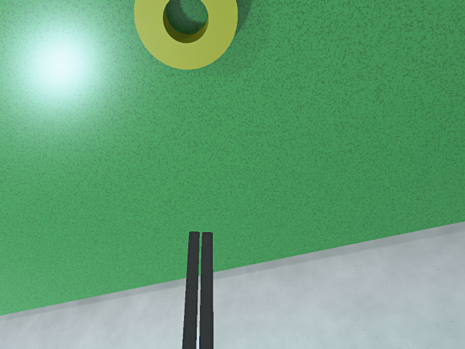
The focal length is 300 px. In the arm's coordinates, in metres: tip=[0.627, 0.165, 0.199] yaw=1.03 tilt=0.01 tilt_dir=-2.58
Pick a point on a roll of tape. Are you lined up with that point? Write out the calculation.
Roll of tape: at (184, 44)
Going straight down, the gripper lands at: (206, 58)
Gap right in the picture ≈ -0.016 m
Gap up in the picture ≈ 0.010 m
Picture right, in the arm's axes = (cos(yaw), sin(yaw)) = (cos(1.03), sin(1.03)) = (0.515, 0.857)
Picture up, in the arm's axes = (-sin(yaw), cos(yaw)) = (-0.857, 0.515)
Move = gap right * picture right + gap up * picture up = -0.016 * (0.515, 0.857) + 0.010 * (-0.857, 0.515) = (-0.017, -0.009) m
Target = tip + move = (0.627, 0.165) + (-0.017, -0.009) = (0.610, 0.156) m
Distance to move = sqrt((-0.017)^2 + (-0.009)^2) = 0.019 m
Lined up (within 0.02 m)? 0.019 < 0.02, so yes
